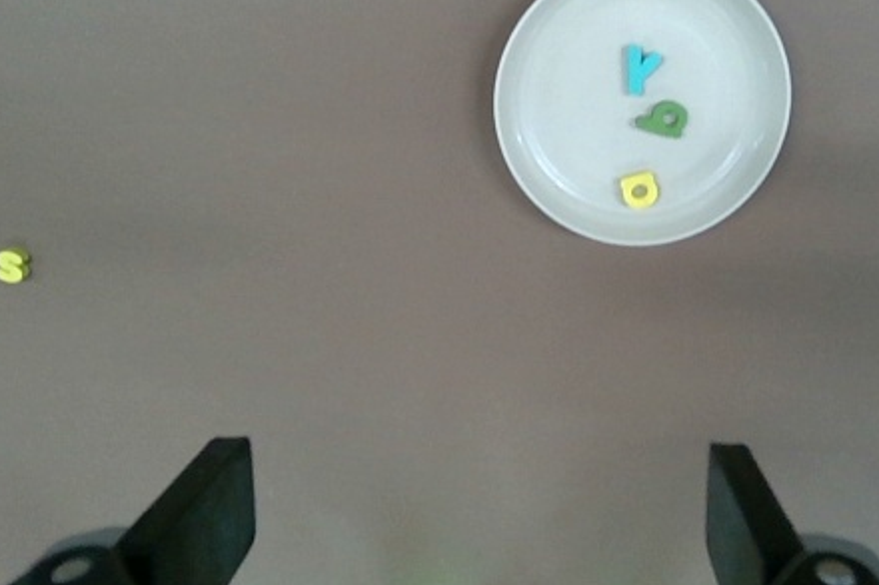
the beige plate at pixel 554,146 lateral side vs the fingertips: right
approach-axis distance from fingertips to the beige plate at pixel 554,146: 0.385 meters
wrist-cam vertical offset from the tool axis to the beige plate at pixel 554,146: 0.038 meters up
